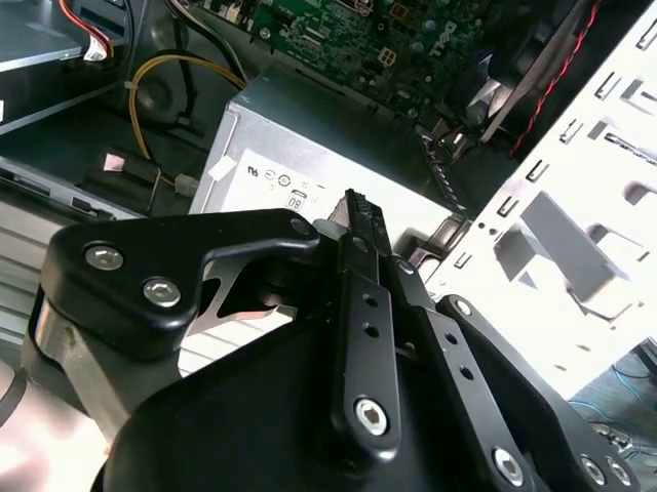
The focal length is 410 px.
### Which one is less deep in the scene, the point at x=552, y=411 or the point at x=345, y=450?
point at x=345, y=450

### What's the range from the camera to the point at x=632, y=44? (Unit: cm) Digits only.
16.3

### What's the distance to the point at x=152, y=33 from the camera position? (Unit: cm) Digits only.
31.5

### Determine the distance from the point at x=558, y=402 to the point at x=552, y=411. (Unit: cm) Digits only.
0.6

